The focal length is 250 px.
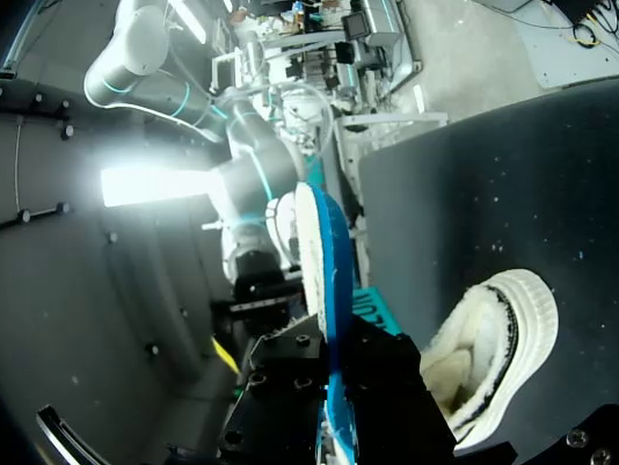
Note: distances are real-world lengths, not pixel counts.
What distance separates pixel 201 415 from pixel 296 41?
4117 millimetres

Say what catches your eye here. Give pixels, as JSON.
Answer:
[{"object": "insole", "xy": [325, 290]}]

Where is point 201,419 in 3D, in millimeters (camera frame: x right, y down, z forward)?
(-1429, 2287, 2159)

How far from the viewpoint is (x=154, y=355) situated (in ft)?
8.124

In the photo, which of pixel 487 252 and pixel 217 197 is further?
pixel 217 197

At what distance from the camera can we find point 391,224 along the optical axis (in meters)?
0.470

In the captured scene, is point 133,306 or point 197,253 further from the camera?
point 197,253

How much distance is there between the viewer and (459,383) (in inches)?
7.19

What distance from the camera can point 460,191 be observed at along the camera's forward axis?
205mm

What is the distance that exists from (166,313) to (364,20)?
12.642 feet

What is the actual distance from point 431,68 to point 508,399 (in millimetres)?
1710

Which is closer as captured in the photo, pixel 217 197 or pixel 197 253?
pixel 217 197

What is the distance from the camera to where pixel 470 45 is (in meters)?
0.747

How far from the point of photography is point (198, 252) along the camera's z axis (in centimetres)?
456.7

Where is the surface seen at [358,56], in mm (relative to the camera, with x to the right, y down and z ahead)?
(395, -1590, 1758)

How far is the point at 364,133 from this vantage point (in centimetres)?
128.7

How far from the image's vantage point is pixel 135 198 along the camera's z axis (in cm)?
178.1

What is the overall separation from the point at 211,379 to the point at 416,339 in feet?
12.102
